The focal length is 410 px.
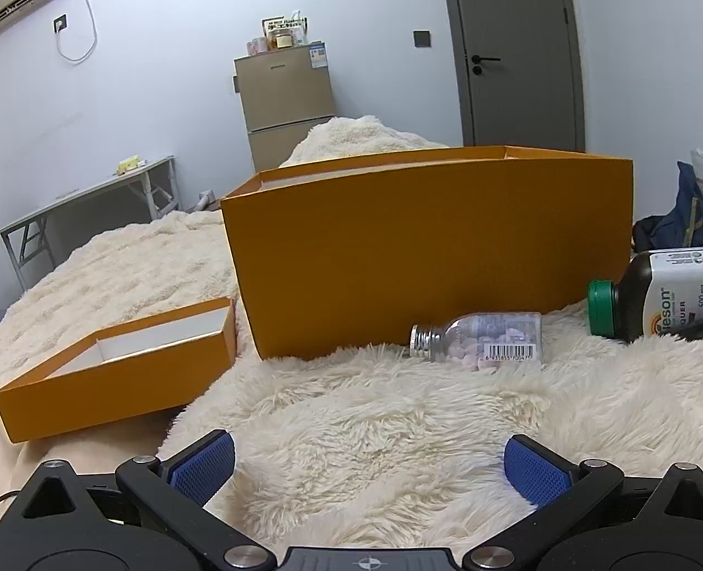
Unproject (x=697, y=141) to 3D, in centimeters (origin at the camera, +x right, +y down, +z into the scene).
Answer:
(131.2, -62.1, 111.8)

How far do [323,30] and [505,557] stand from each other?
198.9 cm

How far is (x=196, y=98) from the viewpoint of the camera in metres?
1.661

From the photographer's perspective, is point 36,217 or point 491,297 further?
point 36,217

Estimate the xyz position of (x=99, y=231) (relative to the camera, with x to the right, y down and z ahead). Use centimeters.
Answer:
(-115.3, -28.5, 165.1)

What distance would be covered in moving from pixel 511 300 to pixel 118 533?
27.1cm

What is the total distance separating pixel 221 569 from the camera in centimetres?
5.4

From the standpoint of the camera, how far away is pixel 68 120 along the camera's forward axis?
1.550m

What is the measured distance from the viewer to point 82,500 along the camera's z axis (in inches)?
2.55

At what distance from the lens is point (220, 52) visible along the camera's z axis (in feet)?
5.242

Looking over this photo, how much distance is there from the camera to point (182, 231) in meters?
1.120

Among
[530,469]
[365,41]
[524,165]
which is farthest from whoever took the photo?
[365,41]

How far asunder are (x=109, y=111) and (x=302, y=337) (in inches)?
75.77

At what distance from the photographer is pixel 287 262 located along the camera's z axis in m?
0.258

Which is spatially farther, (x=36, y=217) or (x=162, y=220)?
(x=36, y=217)

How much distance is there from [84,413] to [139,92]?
183.7cm

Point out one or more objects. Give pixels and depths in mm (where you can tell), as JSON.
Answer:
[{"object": "dark brown supplement bottle", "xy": [676, 291]}, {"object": "big orange box", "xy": [428, 245], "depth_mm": 254}, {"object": "cream blanket", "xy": [383, 417]}]

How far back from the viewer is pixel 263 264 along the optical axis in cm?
25.9
